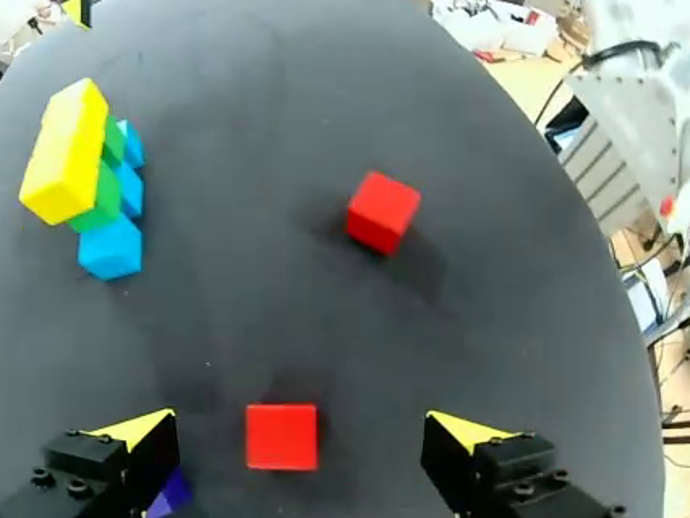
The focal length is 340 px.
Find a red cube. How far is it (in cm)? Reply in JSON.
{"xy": [383, 208], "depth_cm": 17.2}
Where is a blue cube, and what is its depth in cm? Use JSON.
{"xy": [109, 248], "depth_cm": 18.0}
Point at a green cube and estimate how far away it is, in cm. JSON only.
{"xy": [106, 211], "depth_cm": 17.0}
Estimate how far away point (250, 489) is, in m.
0.16
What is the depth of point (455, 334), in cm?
17.8
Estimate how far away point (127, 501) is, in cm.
6.8
